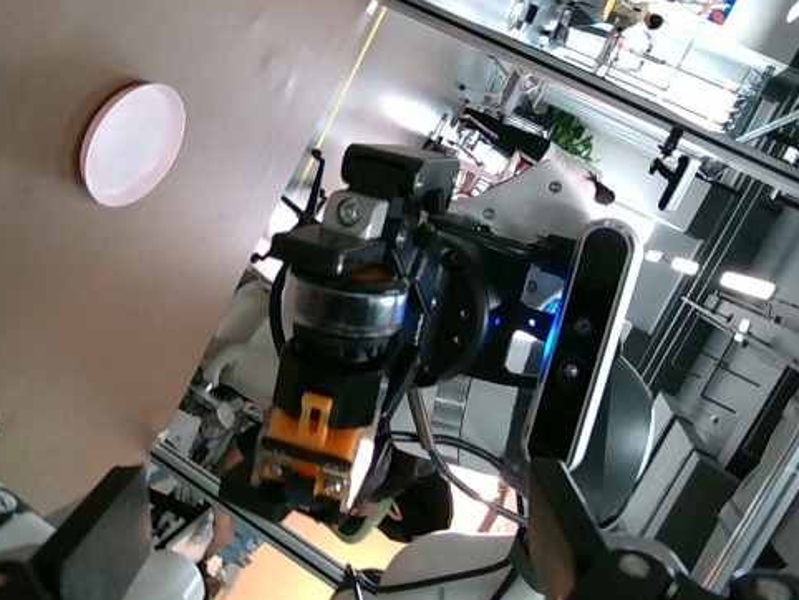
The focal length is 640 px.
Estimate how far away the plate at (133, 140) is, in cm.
91.8
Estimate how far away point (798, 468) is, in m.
1.212
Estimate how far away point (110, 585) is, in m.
0.129
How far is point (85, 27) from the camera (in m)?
0.750
